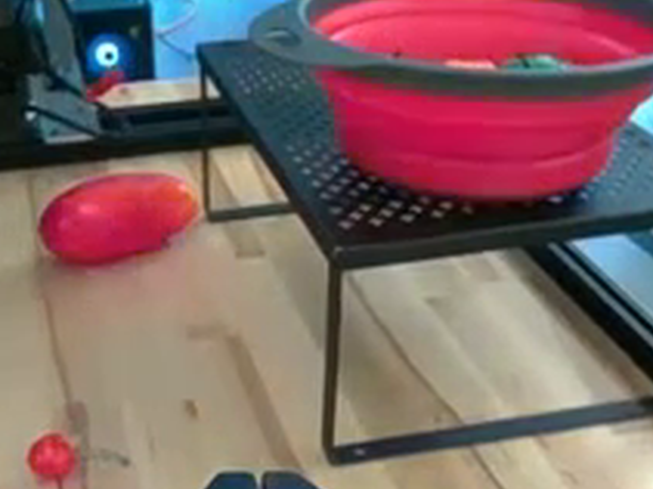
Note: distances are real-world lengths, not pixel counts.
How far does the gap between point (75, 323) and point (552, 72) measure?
0.354m

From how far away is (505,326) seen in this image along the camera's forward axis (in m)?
0.678

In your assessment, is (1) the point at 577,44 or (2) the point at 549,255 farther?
(2) the point at 549,255

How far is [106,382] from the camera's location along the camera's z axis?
601 mm

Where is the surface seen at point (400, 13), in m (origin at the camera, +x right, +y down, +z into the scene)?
(0.039, -0.131, 0.610)

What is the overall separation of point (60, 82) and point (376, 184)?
476mm

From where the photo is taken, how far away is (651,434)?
58.2 centimetres

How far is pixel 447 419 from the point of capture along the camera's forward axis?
1.924ft

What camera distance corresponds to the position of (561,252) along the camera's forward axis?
28.81 inches

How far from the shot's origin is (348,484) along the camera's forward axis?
53.3cm

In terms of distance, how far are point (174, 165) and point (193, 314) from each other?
0.245m

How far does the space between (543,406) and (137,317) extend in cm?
26.4

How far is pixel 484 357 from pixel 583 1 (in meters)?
0.212

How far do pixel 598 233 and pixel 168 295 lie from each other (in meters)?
0.302

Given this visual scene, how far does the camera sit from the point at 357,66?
464mm

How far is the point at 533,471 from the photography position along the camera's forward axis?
550 millimetres

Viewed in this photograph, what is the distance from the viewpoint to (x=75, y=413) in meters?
0.571

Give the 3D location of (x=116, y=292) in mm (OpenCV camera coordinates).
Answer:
(-149, 34, 696)

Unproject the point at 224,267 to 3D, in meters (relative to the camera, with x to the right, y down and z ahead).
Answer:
(-0.076, 0.018, 0.733)
